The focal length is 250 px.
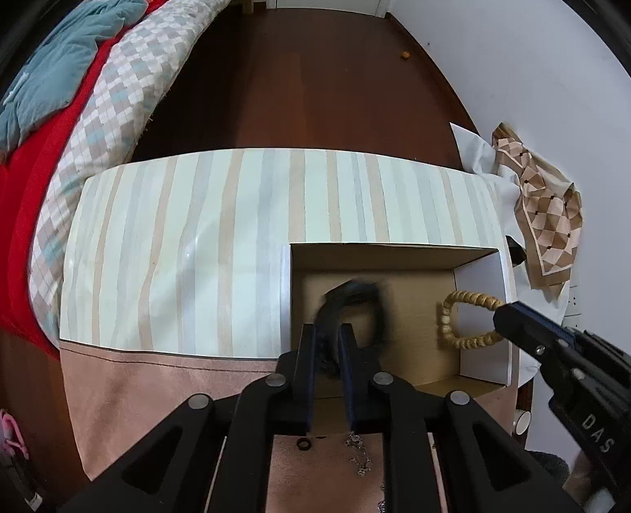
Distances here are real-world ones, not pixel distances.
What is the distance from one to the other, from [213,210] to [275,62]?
45.15 inches

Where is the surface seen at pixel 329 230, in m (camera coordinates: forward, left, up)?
(0.234, -0.014, 0.024)

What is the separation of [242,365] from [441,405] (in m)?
0.172

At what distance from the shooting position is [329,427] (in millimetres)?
130

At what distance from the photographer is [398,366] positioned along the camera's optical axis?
20.4cm

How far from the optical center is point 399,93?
3.119 ft

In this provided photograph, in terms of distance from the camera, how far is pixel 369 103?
899mm

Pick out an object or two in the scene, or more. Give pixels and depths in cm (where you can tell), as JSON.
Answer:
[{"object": "open cardboard box", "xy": [483, 315], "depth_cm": 18.8}, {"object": "pink desk", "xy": [157, 380], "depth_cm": 17.7}, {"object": "black bracelet", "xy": [360, 295]}]

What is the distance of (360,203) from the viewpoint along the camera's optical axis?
0.245 metres

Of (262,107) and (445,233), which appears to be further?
(262,107)

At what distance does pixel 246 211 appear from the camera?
0.751 feet

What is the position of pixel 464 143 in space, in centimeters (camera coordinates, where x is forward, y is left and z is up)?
(65.5, -48.7, 37.7)

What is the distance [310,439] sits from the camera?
0.592ft

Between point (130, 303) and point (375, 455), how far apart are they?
11.04 inches

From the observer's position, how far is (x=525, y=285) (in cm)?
52.5

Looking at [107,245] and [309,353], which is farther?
[107,245]

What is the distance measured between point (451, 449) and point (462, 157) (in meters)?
0.833

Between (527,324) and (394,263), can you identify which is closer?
(527,324)
